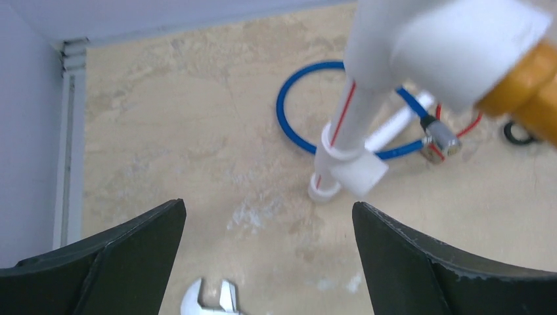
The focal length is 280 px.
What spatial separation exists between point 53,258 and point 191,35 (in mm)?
486

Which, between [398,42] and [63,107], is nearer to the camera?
[398,42]

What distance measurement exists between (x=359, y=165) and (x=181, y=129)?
29.0 centimetres

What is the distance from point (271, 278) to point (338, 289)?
0.081 meters

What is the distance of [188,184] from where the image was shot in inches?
15.16

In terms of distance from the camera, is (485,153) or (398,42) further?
(485,153)

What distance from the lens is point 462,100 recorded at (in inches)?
3.74

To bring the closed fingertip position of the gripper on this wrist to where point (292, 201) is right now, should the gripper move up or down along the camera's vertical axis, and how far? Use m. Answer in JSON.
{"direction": "down", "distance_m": 0.031}

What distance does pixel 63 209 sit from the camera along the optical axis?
1.273 feet

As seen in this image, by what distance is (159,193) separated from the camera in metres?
0.380

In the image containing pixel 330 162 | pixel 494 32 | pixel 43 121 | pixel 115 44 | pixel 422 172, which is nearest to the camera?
pixel 494 32

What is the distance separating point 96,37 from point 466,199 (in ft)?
2.115

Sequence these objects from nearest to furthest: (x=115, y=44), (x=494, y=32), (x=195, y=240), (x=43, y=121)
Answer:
(x=494, y=32)
(x=195, y=240)
(x=43, y=121)
(x=115, y=44)

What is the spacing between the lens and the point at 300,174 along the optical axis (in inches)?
15.36

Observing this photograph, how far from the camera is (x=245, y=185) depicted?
1.262 feet

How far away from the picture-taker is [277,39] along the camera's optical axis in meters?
0.481

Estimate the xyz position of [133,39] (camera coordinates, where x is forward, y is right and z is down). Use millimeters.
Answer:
(484, -258, -209)

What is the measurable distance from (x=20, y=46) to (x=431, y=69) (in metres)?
0.561

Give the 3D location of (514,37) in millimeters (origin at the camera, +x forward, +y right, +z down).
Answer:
(81, 67, -35)

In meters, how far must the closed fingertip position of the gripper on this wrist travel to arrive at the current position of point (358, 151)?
0.096

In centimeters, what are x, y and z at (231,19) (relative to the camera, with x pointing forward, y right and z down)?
(50.0, -9.2, -25.0)

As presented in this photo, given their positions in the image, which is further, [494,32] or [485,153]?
[485,153]

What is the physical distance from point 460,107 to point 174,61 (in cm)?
46.1

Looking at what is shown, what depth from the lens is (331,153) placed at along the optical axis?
214mm

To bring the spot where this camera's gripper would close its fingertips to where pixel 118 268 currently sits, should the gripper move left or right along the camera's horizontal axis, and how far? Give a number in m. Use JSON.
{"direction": "left", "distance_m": 0.043}

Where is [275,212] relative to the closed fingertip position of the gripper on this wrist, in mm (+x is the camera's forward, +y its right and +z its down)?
(222, -2, 45)

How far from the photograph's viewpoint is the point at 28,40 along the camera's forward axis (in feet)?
1.424
